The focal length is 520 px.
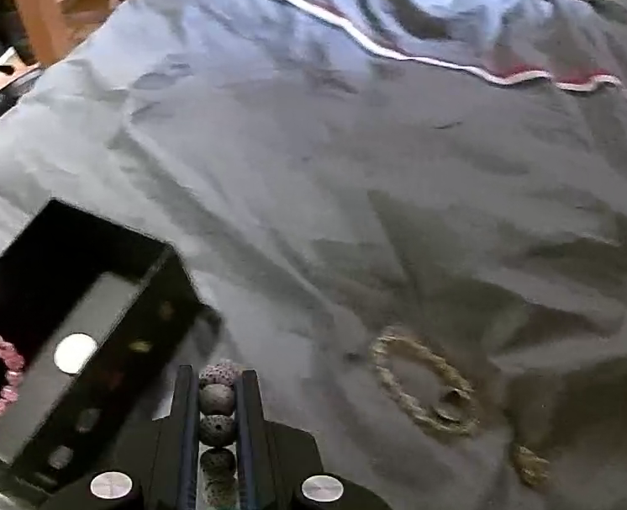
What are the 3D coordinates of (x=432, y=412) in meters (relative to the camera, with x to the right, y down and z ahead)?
(0.069, 0.087, 0.279)

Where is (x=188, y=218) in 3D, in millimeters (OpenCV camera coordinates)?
(-90, -27, 368)

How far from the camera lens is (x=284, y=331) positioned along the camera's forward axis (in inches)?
12.56

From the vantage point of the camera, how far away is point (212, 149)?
1.314ft

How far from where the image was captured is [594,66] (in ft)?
1.34

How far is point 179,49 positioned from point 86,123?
109mm

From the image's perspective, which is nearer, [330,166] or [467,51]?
[330,166]

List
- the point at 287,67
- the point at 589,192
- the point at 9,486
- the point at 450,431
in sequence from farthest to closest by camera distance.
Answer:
the point at 287,67
the point at 589,192
the point at 450,431
the point at 9,486

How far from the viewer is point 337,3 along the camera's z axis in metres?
0.49

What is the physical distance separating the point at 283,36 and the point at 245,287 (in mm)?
262

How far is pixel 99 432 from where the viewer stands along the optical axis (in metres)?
0.28

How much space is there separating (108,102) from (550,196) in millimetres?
362

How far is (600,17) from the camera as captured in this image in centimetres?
46.5

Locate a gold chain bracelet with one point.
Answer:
(424, 382)

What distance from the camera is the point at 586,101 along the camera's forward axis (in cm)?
39.6

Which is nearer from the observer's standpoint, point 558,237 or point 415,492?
point 415,492

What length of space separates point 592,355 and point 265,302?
206 millimetres

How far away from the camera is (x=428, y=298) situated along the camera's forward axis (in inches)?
12.61

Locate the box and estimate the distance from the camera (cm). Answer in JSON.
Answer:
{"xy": [50, 307], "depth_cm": 34.8}
